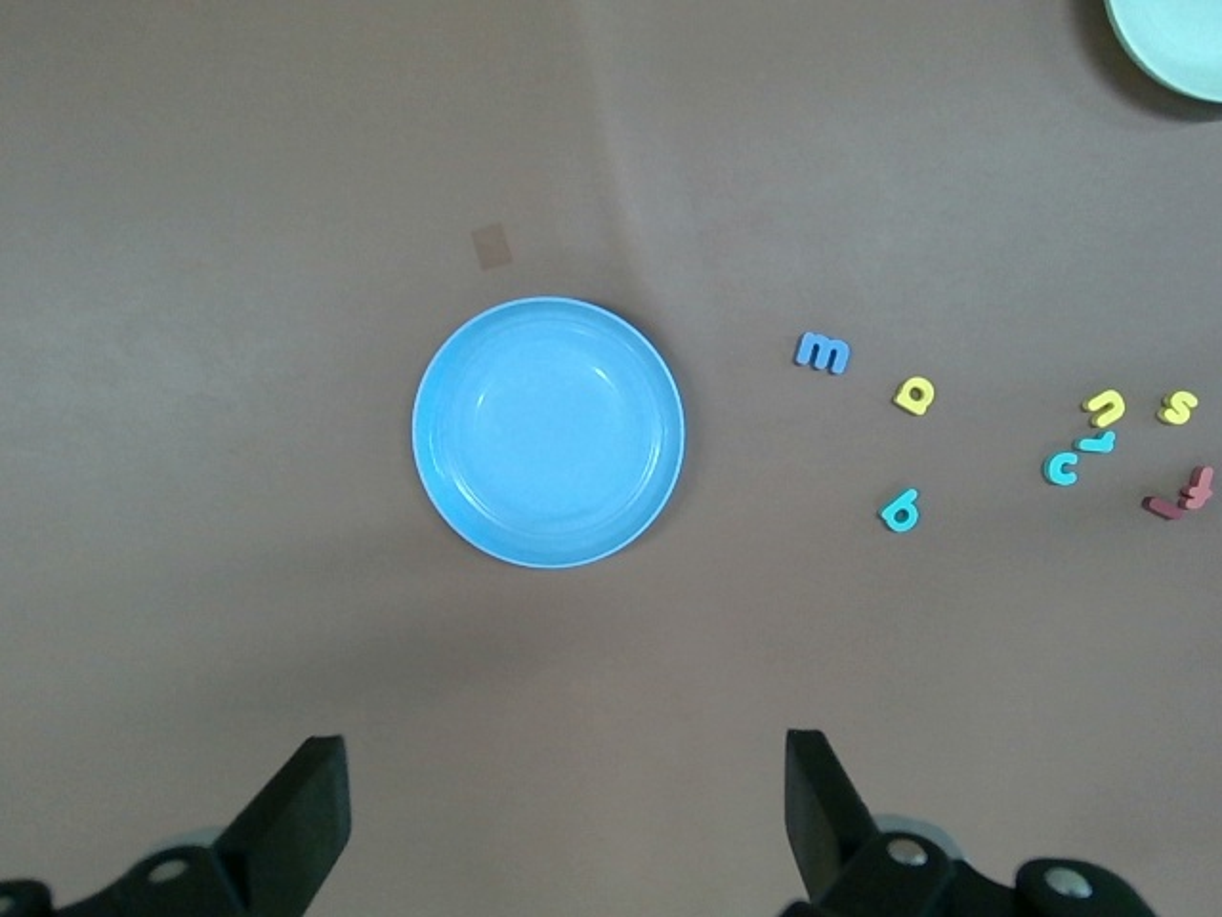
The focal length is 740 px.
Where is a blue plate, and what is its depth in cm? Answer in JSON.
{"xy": [547, 434], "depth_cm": 55.8}
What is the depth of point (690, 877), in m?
0.613
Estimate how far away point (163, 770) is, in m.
0.604
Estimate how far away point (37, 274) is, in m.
0.549
